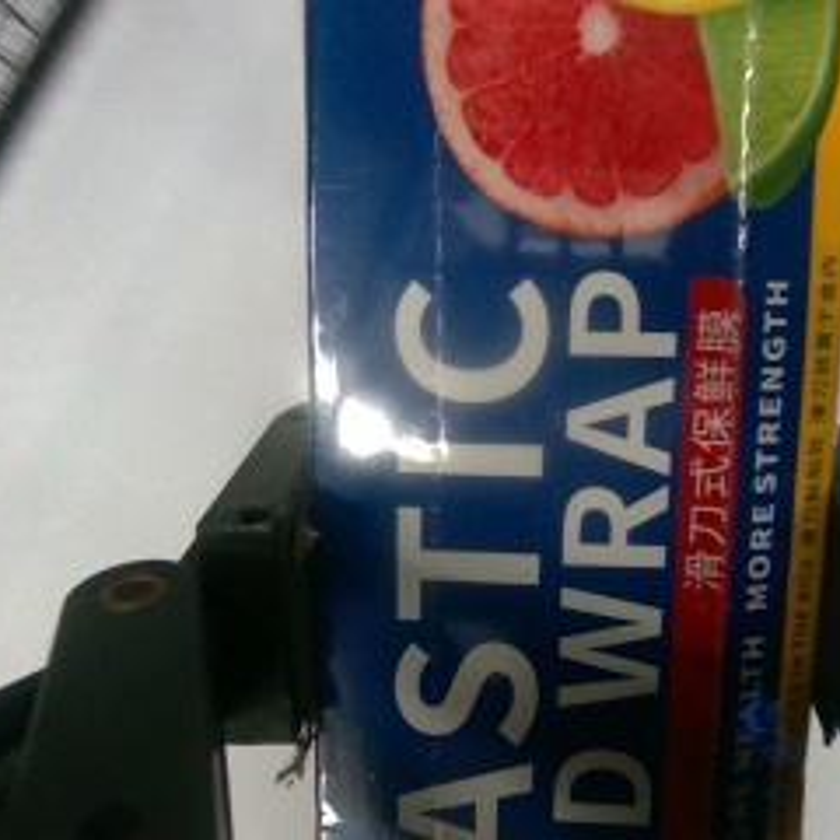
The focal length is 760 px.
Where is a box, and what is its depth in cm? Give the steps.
Pixel: (582, 152)
Opposite edges: (316, 420), (834, 420)
Size in the image = 834 − 316 = 518 px
True size ≈ 4.3 cm
Distance = focal length × true size / size in the image = 760 × 4.3 / 518 = 6.3 cm
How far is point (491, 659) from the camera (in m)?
0.065
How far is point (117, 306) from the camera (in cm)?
24.7
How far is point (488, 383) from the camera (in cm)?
6.2
